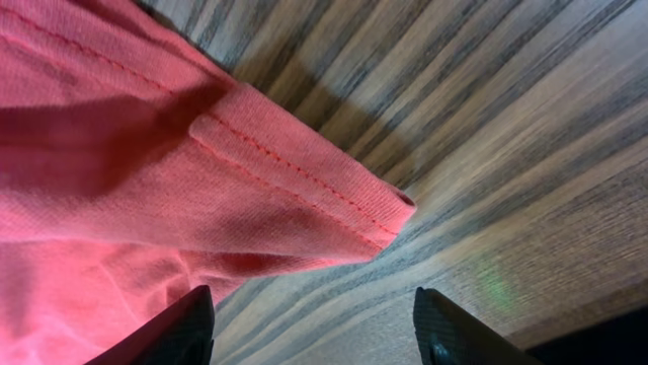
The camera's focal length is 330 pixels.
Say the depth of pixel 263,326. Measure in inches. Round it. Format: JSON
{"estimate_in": 6}
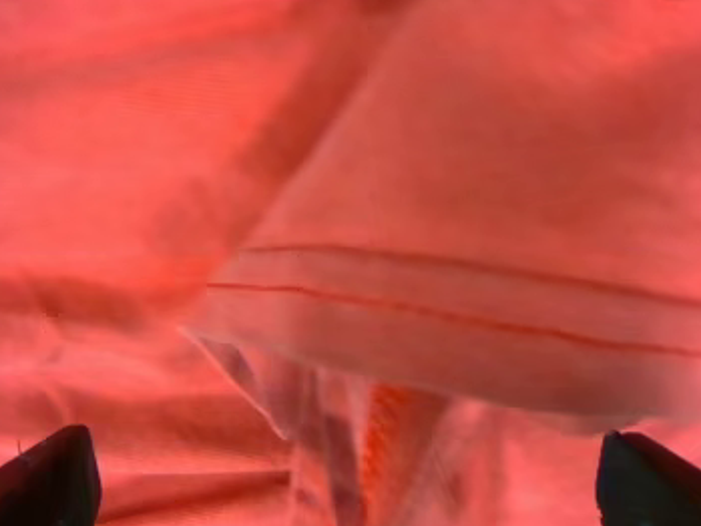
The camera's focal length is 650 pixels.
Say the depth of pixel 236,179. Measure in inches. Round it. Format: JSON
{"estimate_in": 5}
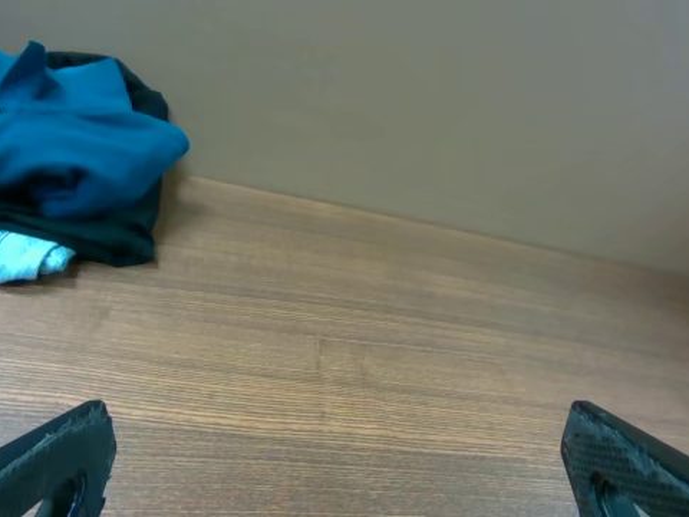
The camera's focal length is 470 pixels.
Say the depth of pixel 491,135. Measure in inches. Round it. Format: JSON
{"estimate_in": 24}
